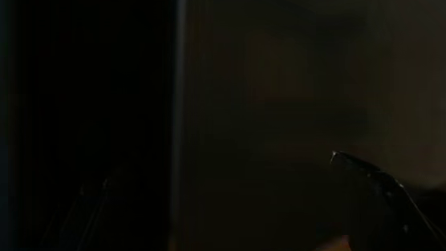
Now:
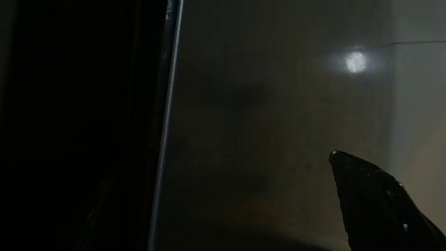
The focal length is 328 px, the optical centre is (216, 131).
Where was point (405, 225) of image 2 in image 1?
on the gripper
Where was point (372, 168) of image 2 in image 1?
on the gripper
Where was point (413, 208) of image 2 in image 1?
on the gripper
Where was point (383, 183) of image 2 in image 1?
on the gripper
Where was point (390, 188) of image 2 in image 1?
on the gripper
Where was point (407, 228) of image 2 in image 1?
on the gripper
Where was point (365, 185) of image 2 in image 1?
on the gripper
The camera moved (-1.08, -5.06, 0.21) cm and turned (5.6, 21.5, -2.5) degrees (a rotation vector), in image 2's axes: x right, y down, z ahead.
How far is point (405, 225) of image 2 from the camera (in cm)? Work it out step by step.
In image 1: it moves with the camera, so can't triangulate
Estimated depth ≈ 7.1 cm
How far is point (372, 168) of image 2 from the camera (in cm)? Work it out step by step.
In image 1: it moves with the camera, so can't triangulate
Estimated depth ≈ 9.3 cm
